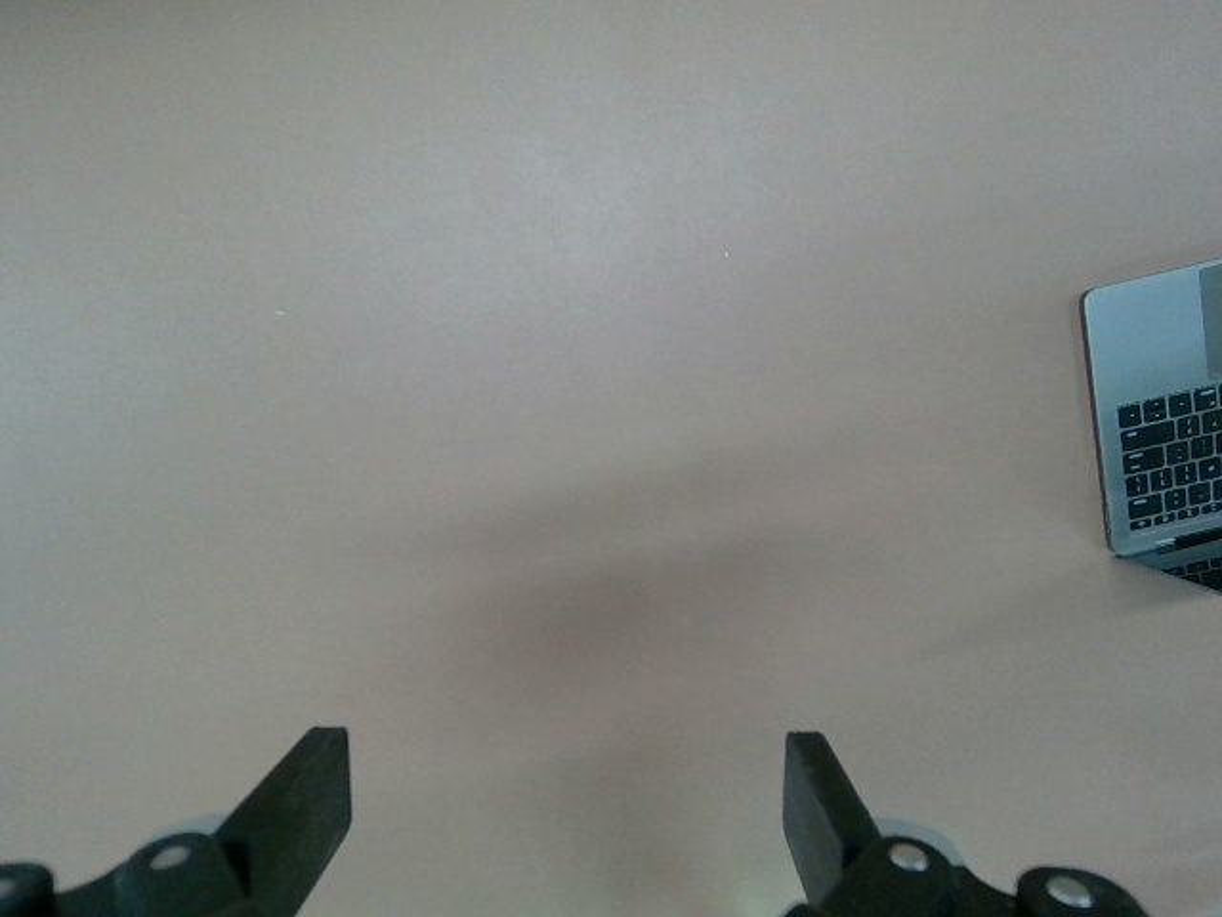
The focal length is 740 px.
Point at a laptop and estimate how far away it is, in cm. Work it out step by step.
Location: (1152, 329)
Edges: (1151, 276), (1151, 566)
Size in pixels = 566 - 276 = 290 px
Physical size ~ 22.4 cm
Depth = focal length * physical size / size in pixels = 740 * 22.4 / 290 = 57.2 cm
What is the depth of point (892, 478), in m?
0.568
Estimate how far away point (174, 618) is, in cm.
58.4
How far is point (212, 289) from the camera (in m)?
0.538
